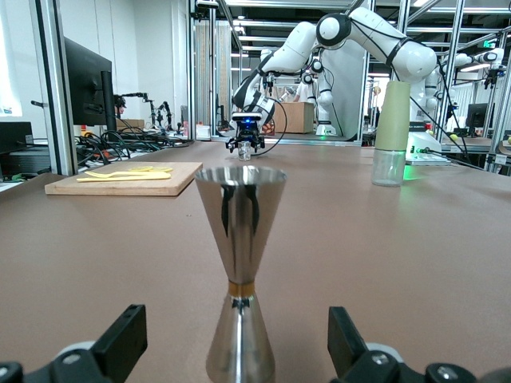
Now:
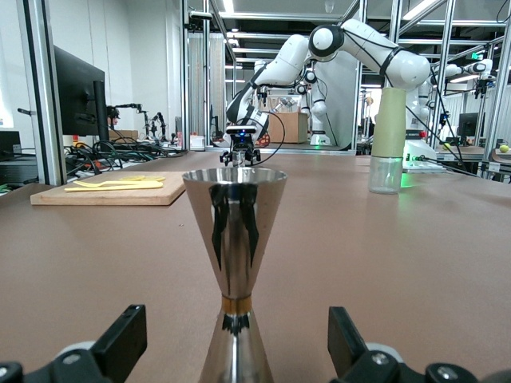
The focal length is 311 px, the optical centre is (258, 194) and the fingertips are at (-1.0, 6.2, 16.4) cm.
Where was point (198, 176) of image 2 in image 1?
[208, 176]
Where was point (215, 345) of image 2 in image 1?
[222, 325]
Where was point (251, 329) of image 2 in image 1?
[254, 312]
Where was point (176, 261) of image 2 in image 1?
[185, 249]
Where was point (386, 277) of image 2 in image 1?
[384, 268]
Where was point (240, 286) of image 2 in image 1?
[245, 272]
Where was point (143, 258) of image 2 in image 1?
[153, 247]
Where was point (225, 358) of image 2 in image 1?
[231, 336]
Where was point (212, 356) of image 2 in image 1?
[219, 334]
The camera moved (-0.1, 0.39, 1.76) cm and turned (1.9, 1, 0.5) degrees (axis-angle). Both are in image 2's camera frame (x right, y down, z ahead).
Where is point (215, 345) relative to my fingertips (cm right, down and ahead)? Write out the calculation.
In image 1: (222, 325)
Lens distortion: small
Without the rotation = (222, 325) rotated by (-1.9, -1, -0.5) degrees = (217, 338)
Disparity in y = 338 − 345 = -7 px, too small to triangulate
Estimated depth ≈ 15.3 cm
Right of the camera = (x − centre x) × depth / focal length = (215 − 258) × 15.3 / 311 = -2.1 cm
Down from the camera = (y − centre y) × depth / focal length = (345 − 194) × 15.3 / 311 = 7.4 cm
Offset = (right, down, depth) − fingertips = (-2.1, 7.4, 15.3) − (-1.0, 6.2, 16.4) = (-1.1, 1.2, -1.1) cm
If I closed now, would that point be between the fingertips? maybe
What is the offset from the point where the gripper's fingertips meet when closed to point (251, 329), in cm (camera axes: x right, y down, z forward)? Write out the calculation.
In image 1: (254, 312)
Lens distortion: small
Without the rotation = (254, 312) rotated by (-1.9, -1, -0.5) degrees = (250, 324)
Disparity in y = 324 − 329 = -5 px, too small to triangulate
Estimated depth ≈ 15.2 cm
Right of the camera = (x − centre x) × depth / focal length = (251 − 258) × 15.2 / 311 = -0.3 cm
Down from the camera = (y − centre y) × depth / focal length = (329 − 194) × 15.2 / 311 = 6.6 cm
Offset = (right, down, depth) − fingertips = (-0.3, 6.6, 15.2) − (-1.0, 6.2, 16.4) = (0.7, 0.4, -1.2) cm
If I closed now, would that point be between the fingertips? yes
